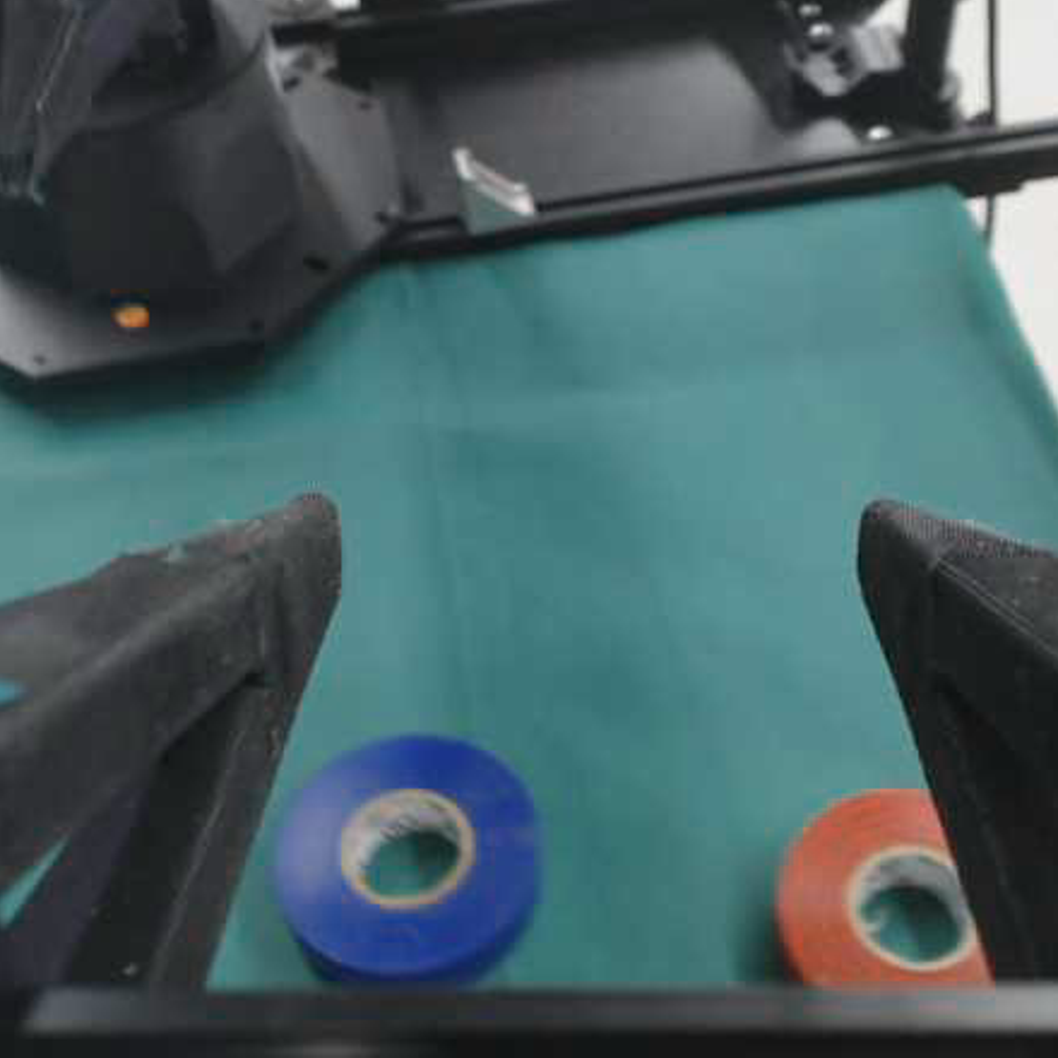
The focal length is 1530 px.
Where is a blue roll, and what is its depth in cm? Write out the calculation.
Pixel: (383, 792)
Edge pixels: (277, 859), (537, 859)
Size in the image = 537 − 277 = 260 px
Actual size ≈ 7.4 cm
Depth = focal length × actual size / size in the image = 1530 × 7.4 / 260 = 43.5 cm
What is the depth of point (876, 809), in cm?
44.1
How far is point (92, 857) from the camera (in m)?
0.130
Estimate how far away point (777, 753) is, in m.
0.475
